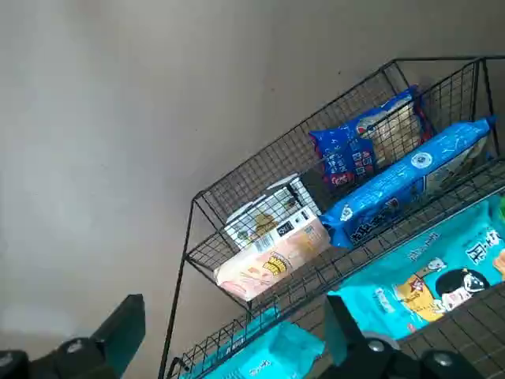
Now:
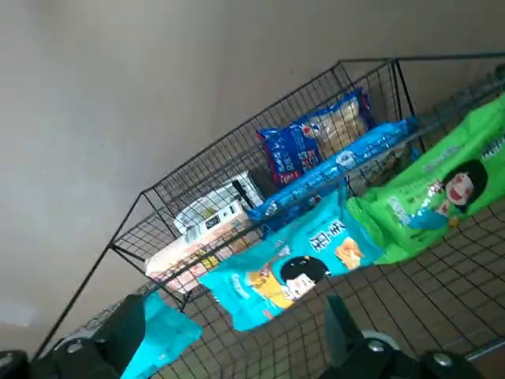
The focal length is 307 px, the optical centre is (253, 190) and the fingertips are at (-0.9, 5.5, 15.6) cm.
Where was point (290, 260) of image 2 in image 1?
[447, 273]
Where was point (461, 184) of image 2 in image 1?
out of view
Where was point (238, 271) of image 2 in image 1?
[382, 285]
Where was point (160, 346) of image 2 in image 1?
[291, 364]
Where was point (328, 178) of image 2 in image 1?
[405, 181]
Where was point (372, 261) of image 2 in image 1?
out of view
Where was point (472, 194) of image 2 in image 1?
out of view
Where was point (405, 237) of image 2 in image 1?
out of view
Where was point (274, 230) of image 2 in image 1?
[351, 235]
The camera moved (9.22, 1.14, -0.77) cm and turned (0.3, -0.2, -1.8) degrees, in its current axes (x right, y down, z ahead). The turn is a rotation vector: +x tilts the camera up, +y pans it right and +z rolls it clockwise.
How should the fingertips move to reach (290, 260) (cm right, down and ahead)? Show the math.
Match in image 1: (447, 273)
Lens distortion: small
With the camera's turn undone = (447, 273) rotated by (-0.3, 0.2, 1.8) degrees = (446, 281)
Shift in x = 446 - 290 = 156 px
Pixels from centre = 446 - 253 = 193 px
Depth = (focal length × move right - pixels from centre × move ahead) / shift = (307 × 9.22 - 193 × (-0.77)) / 156 = (2830.54 - (-148.61)) / 156 = 2979.15 / 156 = 19.1 cm
Right of the camera = (x - centre x) × depth / focal length = (290 - 253) × 19.1 / 307 = 2.3 cm
Down from the camera = (y - centre y) × depth / focal length = (260 - 190) × 19.1 / 307 = 4.4 cm
From the fingertips = (right, down, depth) - fingertips = (2.3, 4.4, 19.1) - (-0.9, 5.5, 15.6) = (3.2, -1.1, 3.5) cm
Between the fingers? no
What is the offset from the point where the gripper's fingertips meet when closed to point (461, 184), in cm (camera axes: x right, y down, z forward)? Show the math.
Match in image 1: out of view, so can't triangulate
Depth by eye ≈ 18.1 cm
Right of the camera = (x - centre x) × depth / focal length = (461 - 253) × 18.1 / 307 = 12.3 cm
Down from the camera = (y - centre y) × depth / focal length = (184 - 190) × 18.1 / 307 = -0.4 cm
From the fingertips = (right, down, depth) - fingertips = (12.3, -0.4, 18.1) - (-0.9, 5.5, 15.6) = (13.2, -5.9, 2.5) cm
Between the fingers? no
